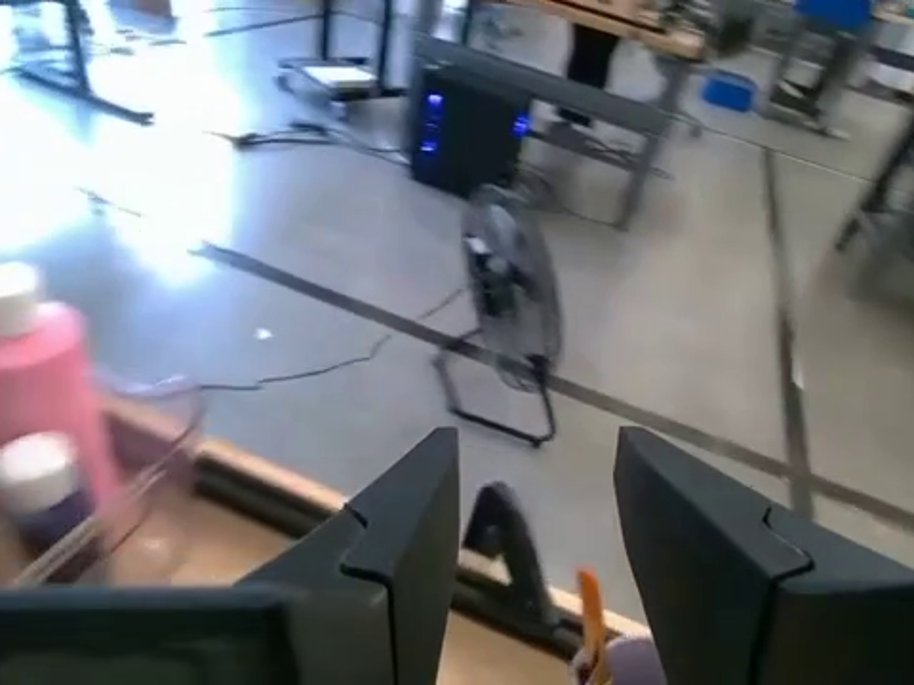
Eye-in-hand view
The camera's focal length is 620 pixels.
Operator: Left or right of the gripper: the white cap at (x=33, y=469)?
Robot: Left.
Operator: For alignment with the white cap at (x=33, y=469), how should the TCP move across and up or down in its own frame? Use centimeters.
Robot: 20.5 cm to the left, 8.6 cm down.
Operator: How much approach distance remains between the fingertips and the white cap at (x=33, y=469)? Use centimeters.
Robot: 12.8 cm.
